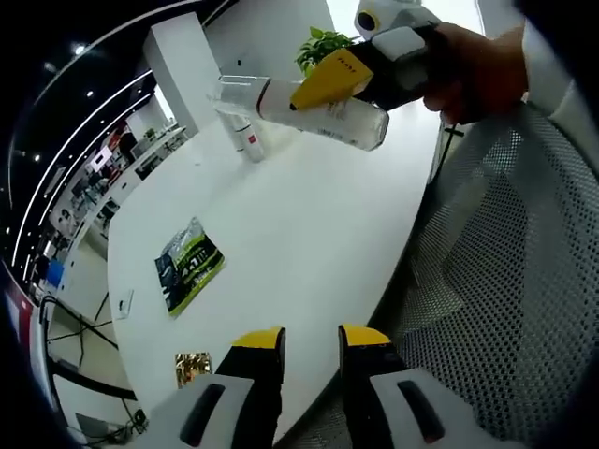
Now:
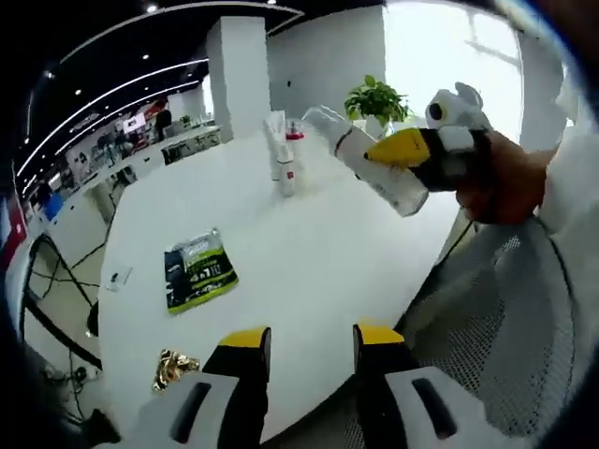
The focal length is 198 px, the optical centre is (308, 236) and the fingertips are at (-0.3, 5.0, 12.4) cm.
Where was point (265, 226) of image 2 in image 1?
[239, 197]
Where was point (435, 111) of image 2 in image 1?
[366, 22]
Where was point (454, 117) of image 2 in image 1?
[389, 21]
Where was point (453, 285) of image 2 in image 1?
[453, 200]
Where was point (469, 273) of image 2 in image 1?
[469, 182]
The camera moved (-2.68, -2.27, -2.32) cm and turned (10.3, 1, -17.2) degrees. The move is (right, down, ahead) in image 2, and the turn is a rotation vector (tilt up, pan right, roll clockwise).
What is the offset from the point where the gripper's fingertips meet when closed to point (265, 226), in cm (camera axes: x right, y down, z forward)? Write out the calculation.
Match in image 1: (239, 197)
Lens distortion: too large to triangulate
Estimated depth ≈ 34.8 cm
Right of the camera = (x - centre x) · depth / focal length = (265 - 308) · 34.8 / 198 = -7.6 cm
Down from the camera = (y - centre y) · depth / focal length = (226 - 236) · 34.8 / 198 = -1.8 cm
Offset = (right, down, depth) - fingertips = (-7.6, -1.8, 34.8) - (-0.3, 5.0, 12.4) = (-7.3, -6.8, 22.4) cm
If I closed now, would that point be between the fingertips? no
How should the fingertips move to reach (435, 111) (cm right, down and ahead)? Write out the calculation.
Match in image 1: (366, 22)
Lens distortion: too large to triangulate
Estimated depth ≈ 15.2 cm
Right of the camera ≈ 14.1 cm
Down from the camera ≈ -13.9 cm
Offset = (right, down, depth) - fingertips = (14.1, -13.9, 15.2) - (-0.3, 5.0, 12.4) = (14.4, -18.9, 2.8) cm
If I closed now, would that point be between the fingertips? no
